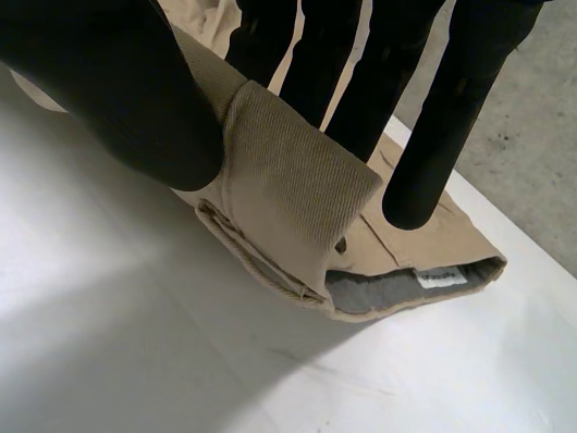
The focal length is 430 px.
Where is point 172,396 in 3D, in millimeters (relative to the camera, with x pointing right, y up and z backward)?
(-45, -69, -163)

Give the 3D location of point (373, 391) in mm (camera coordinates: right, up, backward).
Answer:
(45, -91, -226)

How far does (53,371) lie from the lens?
0.146 meters

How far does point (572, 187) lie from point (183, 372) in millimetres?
584

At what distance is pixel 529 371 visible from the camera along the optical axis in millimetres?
329

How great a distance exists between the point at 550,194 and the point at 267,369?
54.2cm

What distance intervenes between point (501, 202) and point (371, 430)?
1.656 feet

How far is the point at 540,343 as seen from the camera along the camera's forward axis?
1.226ft

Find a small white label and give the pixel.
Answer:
[440,279]

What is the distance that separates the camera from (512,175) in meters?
0.605

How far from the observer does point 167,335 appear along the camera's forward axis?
17.8cm

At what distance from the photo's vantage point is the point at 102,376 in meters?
0.154

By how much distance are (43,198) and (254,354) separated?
120 millimetres

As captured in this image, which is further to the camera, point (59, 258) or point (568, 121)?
point (568, 121)

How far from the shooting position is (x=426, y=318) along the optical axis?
0.984 feet

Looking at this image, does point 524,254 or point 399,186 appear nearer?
point 399,186

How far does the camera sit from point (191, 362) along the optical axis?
0.578 ft

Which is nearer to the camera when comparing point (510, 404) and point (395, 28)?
point (395, 28)
